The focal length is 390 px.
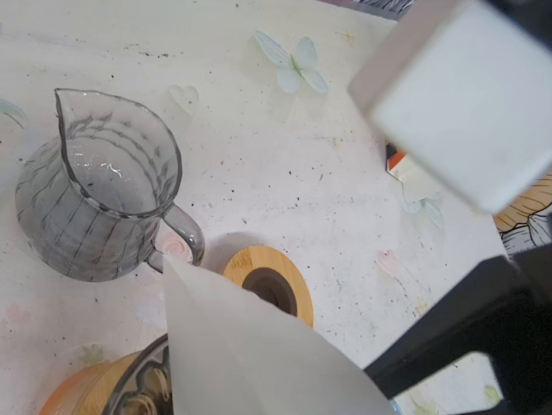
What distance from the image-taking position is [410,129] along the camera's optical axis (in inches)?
2.86

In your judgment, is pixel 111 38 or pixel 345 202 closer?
pixel 111 38

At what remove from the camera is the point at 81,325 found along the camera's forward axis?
0.259 meters

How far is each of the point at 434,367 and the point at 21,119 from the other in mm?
312

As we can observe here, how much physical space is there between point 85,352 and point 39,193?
11.2cm

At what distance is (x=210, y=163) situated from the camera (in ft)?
1.298

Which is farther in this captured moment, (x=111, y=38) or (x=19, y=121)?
(x=111, y=38)

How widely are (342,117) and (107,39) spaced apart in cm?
31.6

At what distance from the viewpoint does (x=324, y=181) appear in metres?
0.496

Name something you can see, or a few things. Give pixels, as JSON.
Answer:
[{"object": "white paper coffee filter", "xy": [257, 392]}, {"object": "grey glass pitcher", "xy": [105, 190]}]

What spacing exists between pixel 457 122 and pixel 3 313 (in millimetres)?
272

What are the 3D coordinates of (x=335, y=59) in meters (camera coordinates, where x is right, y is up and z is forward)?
(0.072, 0.189, 0.605)

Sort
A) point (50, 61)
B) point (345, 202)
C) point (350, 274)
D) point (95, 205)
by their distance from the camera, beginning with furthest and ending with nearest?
1. point (345, 202)
2. point (350, 274)
3. point (50, 61)
4. point (95, 205)

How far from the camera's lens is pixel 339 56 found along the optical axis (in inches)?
24.24

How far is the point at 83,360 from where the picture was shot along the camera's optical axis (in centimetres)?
25.2

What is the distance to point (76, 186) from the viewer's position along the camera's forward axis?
20.0cm

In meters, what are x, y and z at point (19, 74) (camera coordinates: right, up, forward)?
(-0.211, 0.104, 0.296)

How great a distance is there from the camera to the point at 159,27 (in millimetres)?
416
